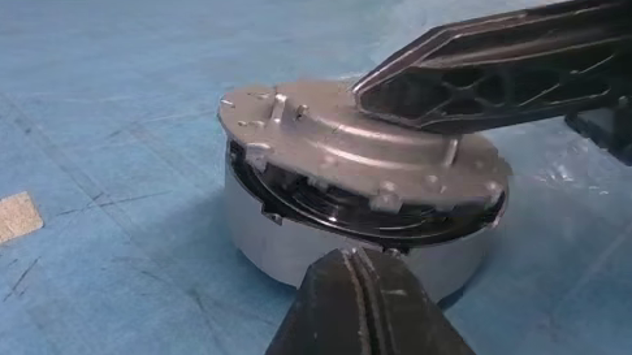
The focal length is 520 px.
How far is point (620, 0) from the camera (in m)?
0.133
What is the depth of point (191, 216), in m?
0.192
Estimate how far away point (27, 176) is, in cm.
20.0
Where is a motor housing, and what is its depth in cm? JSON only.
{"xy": [271, 234], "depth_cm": 14.7}
